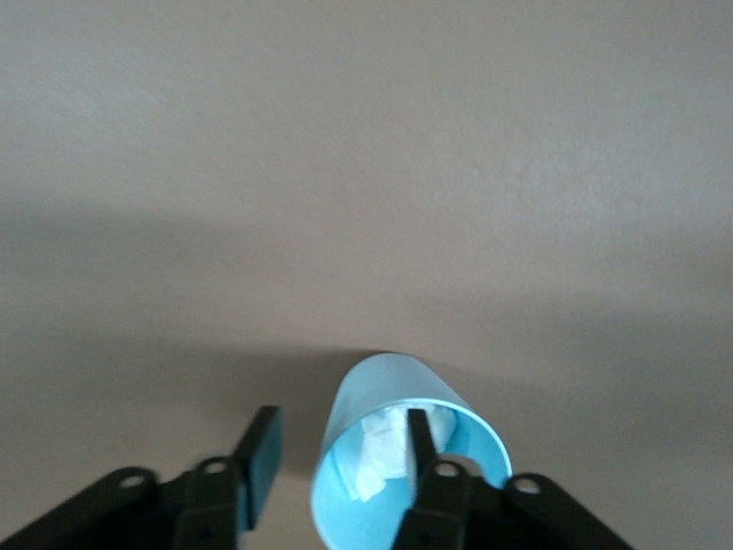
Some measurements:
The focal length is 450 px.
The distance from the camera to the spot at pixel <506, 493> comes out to 108 mm.
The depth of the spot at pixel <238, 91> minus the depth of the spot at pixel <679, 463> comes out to -48 mm.
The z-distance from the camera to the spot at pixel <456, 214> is 230 mm.
